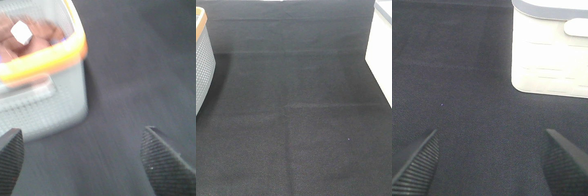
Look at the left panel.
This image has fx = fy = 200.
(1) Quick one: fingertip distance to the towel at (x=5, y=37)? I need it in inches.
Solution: 16.6in
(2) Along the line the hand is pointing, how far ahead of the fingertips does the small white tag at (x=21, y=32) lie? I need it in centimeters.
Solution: 37.0cm
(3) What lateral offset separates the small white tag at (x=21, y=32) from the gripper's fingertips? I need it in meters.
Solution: 0.130m left
